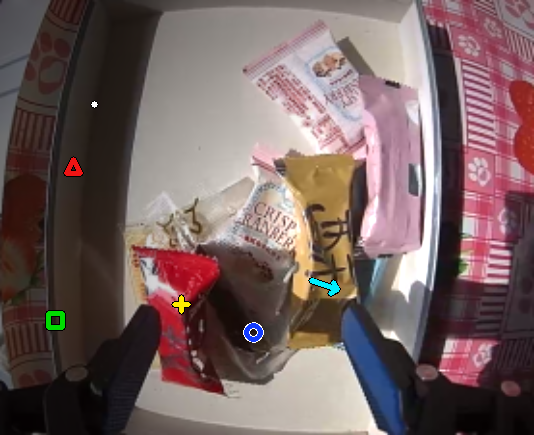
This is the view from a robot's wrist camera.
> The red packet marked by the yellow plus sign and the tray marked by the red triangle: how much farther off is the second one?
0.039 metres
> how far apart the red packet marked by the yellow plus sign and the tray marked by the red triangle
0.118 metres
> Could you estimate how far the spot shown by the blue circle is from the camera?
0.162 metres
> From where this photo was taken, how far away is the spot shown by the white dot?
0.183 metres
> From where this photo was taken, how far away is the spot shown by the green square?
0.157 metres
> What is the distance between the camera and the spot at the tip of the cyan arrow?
0.150 metres
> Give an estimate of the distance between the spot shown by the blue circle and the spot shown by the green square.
0.125 metres
